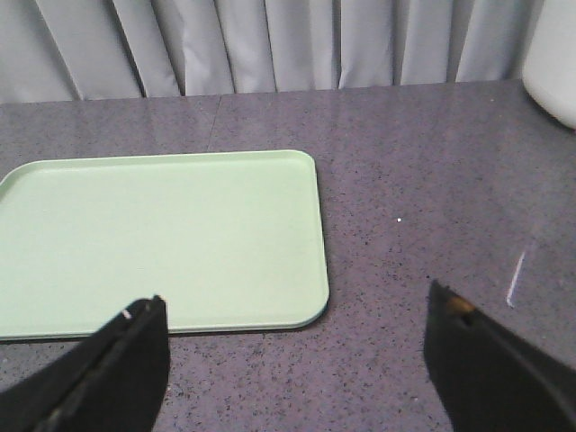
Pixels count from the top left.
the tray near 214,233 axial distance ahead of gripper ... 321 millimeters
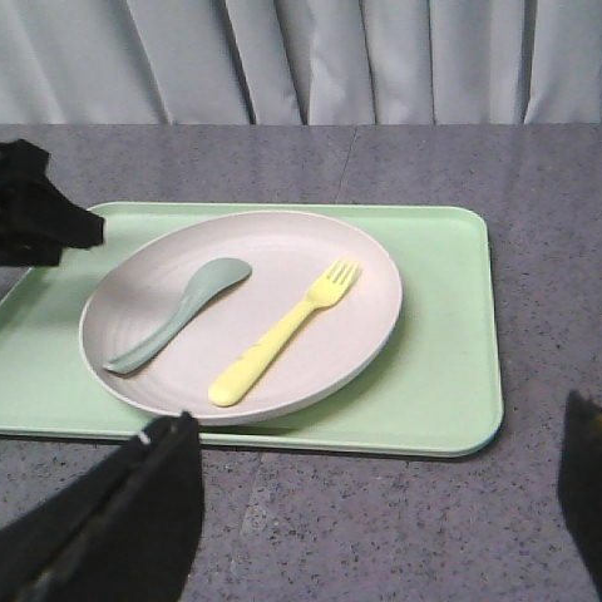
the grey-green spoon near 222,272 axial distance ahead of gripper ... 362 millimeters
